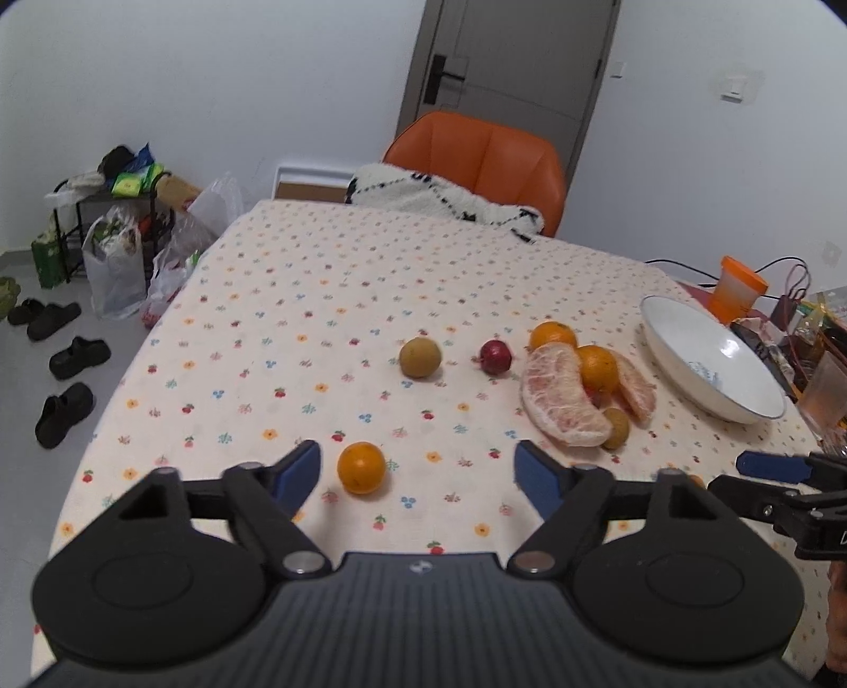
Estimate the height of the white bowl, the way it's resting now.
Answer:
41 millimetres
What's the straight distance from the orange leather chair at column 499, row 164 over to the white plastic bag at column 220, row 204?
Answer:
1072 millimetres
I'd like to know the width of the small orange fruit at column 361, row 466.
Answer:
23 millimetres
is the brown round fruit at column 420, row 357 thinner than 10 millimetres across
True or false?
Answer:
false
